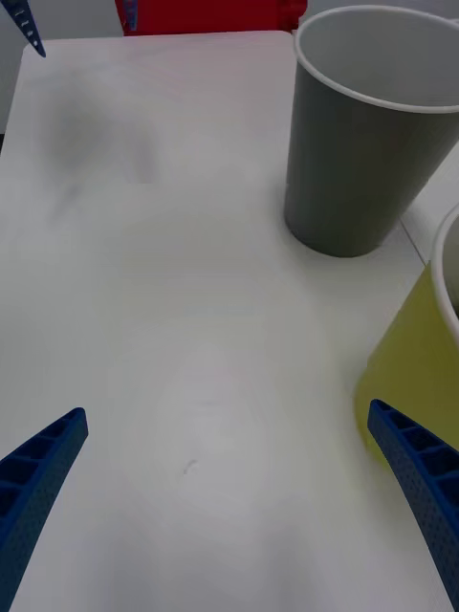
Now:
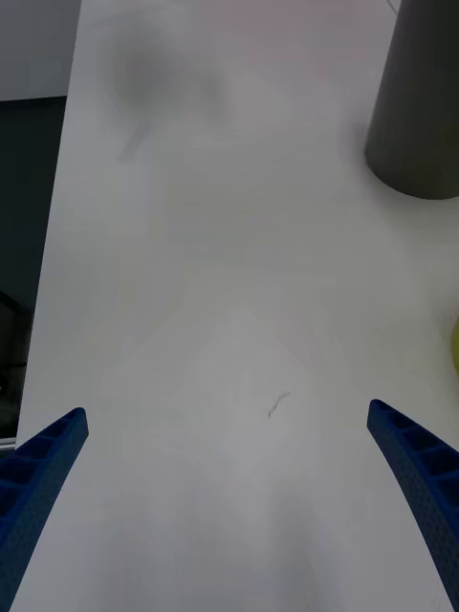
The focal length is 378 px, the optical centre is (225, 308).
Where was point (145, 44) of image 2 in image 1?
[82, 103]
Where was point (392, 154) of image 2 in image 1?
[303, 218]
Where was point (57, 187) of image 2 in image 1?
out of view
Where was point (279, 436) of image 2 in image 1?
[186, 500]
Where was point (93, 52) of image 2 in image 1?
[30, 110]
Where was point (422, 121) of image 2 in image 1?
[321, 194]
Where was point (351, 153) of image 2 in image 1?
[271, 212]
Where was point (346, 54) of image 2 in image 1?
[272, 116]
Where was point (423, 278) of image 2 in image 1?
[330, 335]
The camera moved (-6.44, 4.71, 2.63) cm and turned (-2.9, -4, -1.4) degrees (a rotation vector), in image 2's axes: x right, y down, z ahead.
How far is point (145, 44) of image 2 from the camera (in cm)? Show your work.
Same point in image 1: (82, 103)
Lens distortion: too large to triangulate
Depth by eye ≈ 64.6 cm
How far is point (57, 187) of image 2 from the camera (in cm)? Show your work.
Same point in image 1: out of view, so can't triangulate
Depth by eye ≈ 48.7 cm
